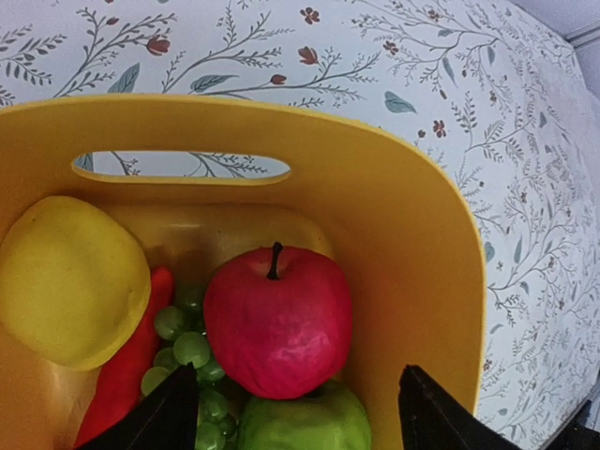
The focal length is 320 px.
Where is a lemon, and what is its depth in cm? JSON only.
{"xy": [70, 281], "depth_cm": 9.6}
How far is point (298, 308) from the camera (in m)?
0.126
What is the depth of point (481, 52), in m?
0.282
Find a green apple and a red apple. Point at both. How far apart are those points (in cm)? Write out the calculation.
Green apple: pixel (292, 422), depth ≈ 13.0 cm
Red apple: pixel (277, 319), depth ≈ 12.4 cm
Offset in the image plane ≈ 5.6 cm
Depth offset = 13.0 − 12.4 = 0.6 cm
Total distance = √(offset in the image plane² + depth offset²) = √(5.6² + 0.6²) = 5.6 cm
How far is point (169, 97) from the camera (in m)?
0.070
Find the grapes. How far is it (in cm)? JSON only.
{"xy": [183, 348], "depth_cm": 13.7}
